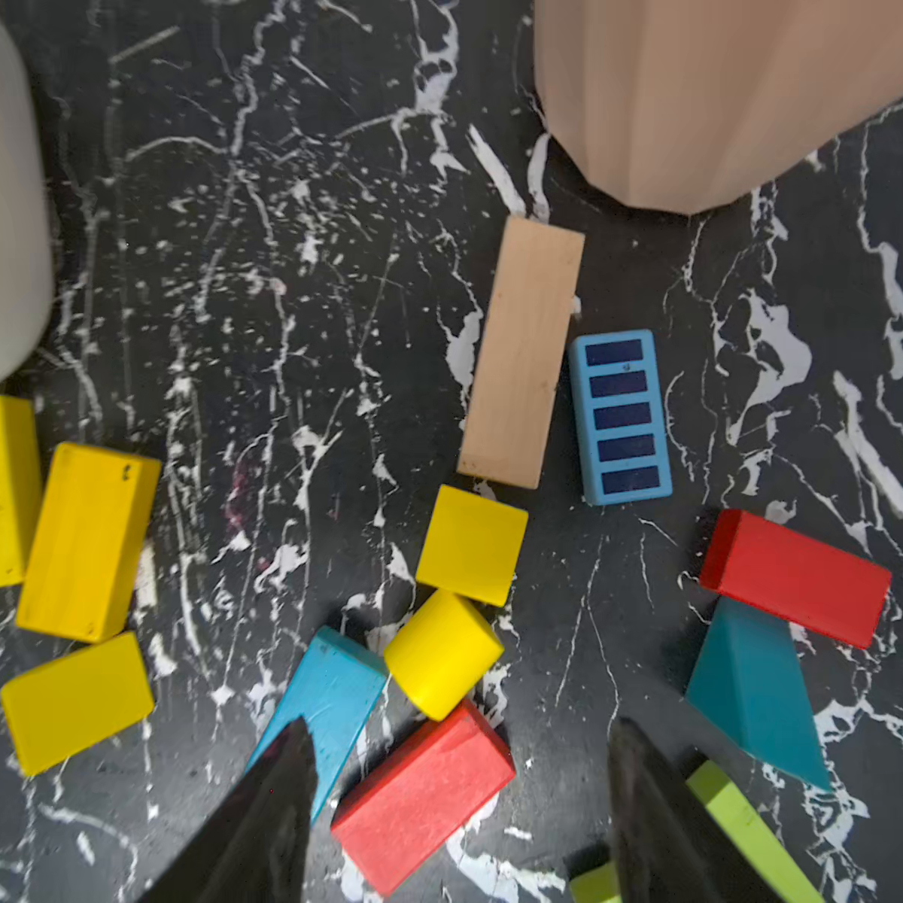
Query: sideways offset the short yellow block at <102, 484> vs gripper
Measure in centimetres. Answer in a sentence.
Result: Measured left/right from the fingertips, the short yellow block at <102, 484> sits 12.5 cm to the left.
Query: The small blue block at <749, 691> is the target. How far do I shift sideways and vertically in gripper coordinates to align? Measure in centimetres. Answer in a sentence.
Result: The alignment correction needed for the small blue block at <749, 691> in the gripper frame is 9.5 cm to the right and 5.4 cm down.
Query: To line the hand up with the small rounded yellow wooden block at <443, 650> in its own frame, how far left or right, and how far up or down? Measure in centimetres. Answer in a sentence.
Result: The alignment correction needed for the small rounded yellow wooden block at <443, 650> in gripper coordinates is 0.8 cm to the left and 3.7 cm down.
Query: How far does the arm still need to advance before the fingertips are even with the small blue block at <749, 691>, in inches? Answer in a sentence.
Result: The forward offset of the small blue block at <749, 691> from the gripper's fingertips along the tool axis is 2.3 in.
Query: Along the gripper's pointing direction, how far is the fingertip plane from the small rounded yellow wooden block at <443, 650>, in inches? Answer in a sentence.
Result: The approach-axis offset between the TCP and the small rounded yellow wooden block at <443, 650> is 2.3 in.
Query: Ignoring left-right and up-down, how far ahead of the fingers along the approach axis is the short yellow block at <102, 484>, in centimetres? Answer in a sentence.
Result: The gripper's remaining advance to be level with the short yellow block at <102, 484> is 8.7 cm.
